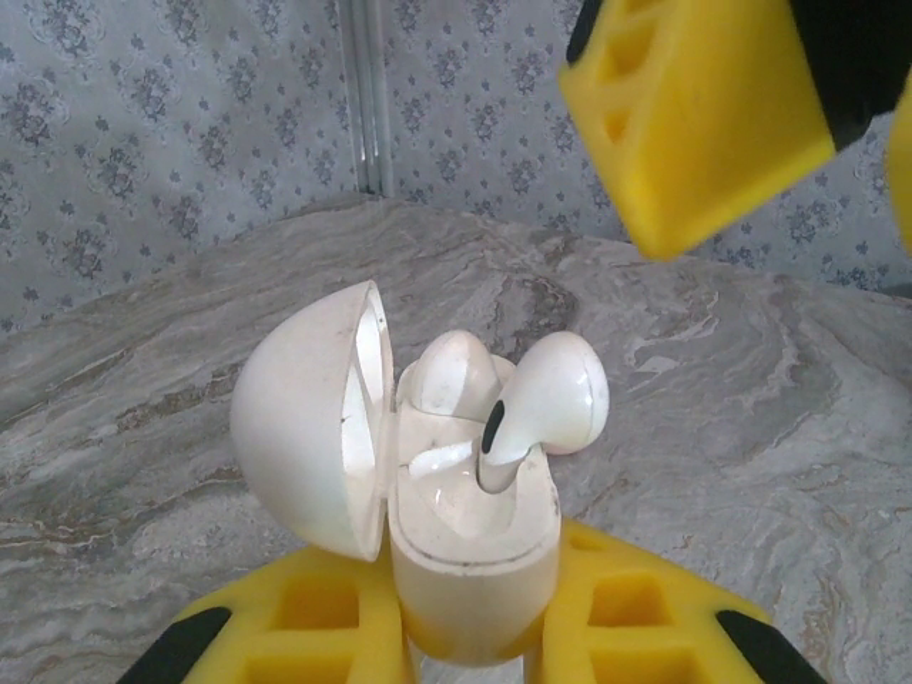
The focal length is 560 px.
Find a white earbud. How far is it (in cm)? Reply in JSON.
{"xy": [552, 405], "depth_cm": 6.9}
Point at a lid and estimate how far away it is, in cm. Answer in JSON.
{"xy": [311, 402], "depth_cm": 6.3}
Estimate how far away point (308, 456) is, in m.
0.061
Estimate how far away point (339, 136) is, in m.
0.808
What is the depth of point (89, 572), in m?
0.285
